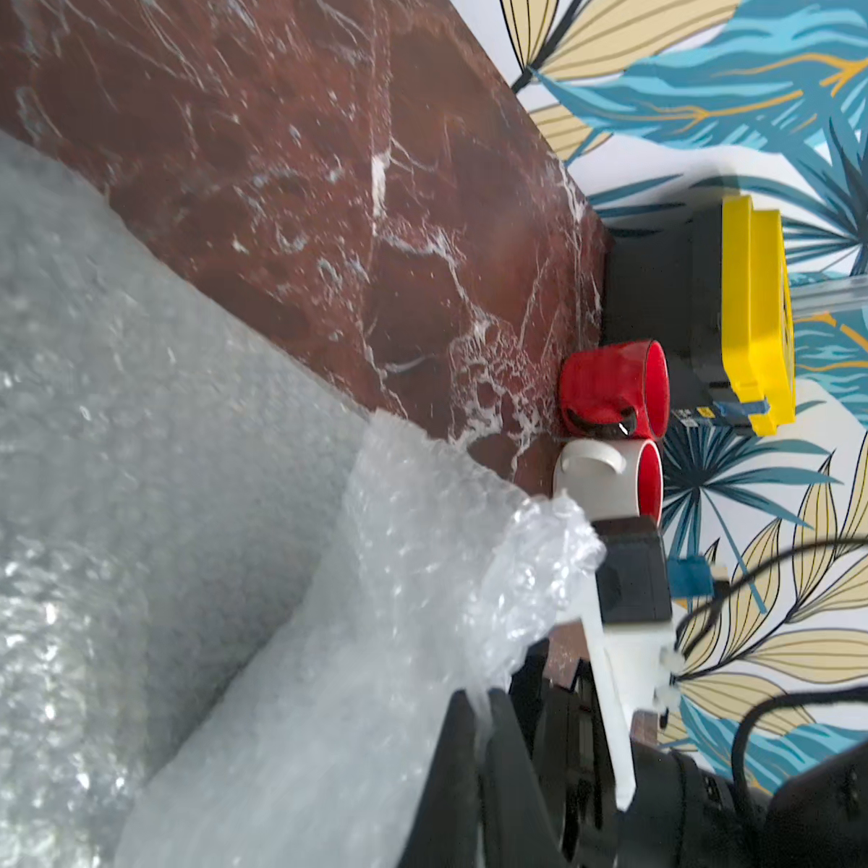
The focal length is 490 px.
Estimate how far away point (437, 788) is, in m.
0.069
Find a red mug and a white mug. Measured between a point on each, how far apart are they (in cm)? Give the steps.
Red mug: at (616, 390), depth ≈ 43.2 cm
White mug: at (606, 471), depth ≈ 42.4 cm
Gap in the image plane ≈ 6.8 cm
Depth gap = 43.2 - 42.4 = 0.8 cm
Total distance = √(gap in the image plane² + depth gap²) = √(6.8² + 0.8²) = 6.8 cm
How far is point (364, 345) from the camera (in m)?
0.273
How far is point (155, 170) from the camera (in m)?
0.188
